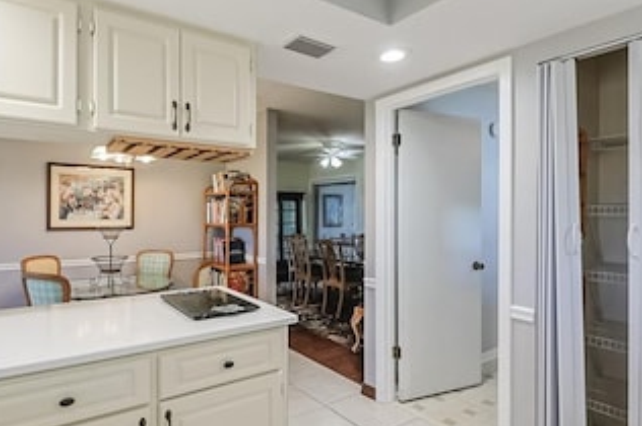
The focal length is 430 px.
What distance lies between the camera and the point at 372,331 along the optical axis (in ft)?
10.4

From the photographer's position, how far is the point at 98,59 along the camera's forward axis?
62.4 inches

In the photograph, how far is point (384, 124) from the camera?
3.07 meters

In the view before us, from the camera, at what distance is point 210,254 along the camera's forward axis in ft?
16.6

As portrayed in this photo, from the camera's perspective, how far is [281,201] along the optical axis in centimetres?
886

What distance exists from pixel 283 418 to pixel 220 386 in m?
0.37

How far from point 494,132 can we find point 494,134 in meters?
0.02

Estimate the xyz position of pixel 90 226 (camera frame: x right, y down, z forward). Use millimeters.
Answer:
(-2489, 142, 4223)

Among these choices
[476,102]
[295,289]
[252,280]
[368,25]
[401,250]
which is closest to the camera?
[368,25]

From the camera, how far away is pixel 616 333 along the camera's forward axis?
8.62 ft

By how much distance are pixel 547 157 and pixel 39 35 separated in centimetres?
223

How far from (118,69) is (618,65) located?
2.66m

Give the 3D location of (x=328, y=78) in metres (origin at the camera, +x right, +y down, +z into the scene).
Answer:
(0.00, -0.84, 2.70)

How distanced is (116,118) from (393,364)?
2.40 m

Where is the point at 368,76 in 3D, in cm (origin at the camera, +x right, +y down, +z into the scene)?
(25, -84, 269)

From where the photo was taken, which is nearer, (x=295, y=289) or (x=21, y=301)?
(x=21, y=301)

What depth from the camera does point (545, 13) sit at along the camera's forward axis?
1.94 m

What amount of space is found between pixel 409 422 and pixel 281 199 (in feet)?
21.0

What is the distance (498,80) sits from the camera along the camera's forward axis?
2436 mm

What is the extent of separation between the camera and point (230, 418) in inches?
61.1

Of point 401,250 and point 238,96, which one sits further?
point 401,250

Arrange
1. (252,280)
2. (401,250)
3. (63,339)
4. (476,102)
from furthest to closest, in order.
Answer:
(252,280), (476,102), (401,250), (63,339)

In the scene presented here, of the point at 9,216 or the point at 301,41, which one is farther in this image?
the point at 9,216
